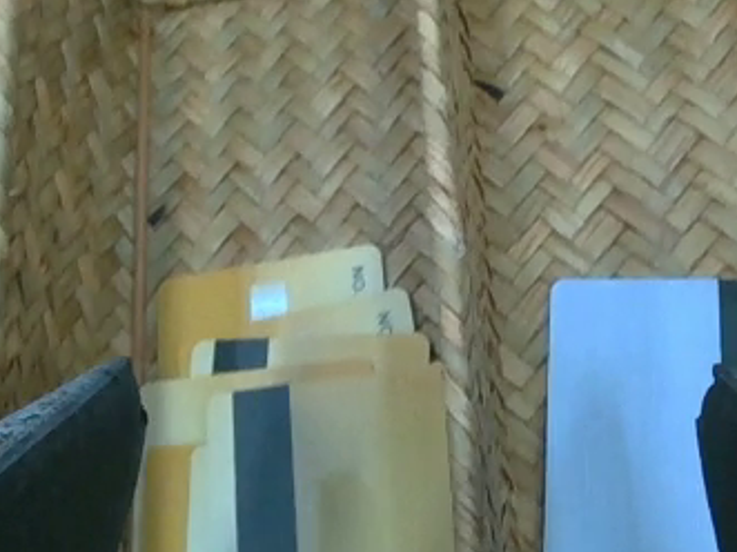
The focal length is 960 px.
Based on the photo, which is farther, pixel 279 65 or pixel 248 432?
pixel 279 65

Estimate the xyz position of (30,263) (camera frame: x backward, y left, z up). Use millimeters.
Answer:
(-185, 63, 2)

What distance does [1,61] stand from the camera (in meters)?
0.18

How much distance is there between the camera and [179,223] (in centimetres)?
23.4

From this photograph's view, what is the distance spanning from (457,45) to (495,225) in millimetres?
40

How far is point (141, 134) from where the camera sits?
0.791ft

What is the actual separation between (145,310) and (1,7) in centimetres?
7.4

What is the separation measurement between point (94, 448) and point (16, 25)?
99mm

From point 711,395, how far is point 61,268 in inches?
5.05

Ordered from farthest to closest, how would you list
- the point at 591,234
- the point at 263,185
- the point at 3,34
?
the point at 263,185
the point at 591,234
the point at 3,34

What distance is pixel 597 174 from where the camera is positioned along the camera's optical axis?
0.695ft

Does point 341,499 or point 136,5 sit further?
point 136,5

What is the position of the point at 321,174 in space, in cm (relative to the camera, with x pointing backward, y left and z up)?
(-22.9, 1.1, 2.4)

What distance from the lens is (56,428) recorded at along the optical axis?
0.383 ft

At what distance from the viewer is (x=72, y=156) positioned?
21.2 centimetres

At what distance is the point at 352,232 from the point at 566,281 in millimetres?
51

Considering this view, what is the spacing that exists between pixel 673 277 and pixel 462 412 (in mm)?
79

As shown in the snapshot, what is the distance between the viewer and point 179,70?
0.813 ft

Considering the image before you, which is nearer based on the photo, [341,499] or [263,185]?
[341,499]

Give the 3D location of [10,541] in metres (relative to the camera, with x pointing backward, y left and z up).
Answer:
(-0.103, 0.037, -0.028)

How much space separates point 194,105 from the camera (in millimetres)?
244

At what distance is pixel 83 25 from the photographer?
0.23 meters

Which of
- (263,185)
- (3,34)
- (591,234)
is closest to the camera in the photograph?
(3,34)
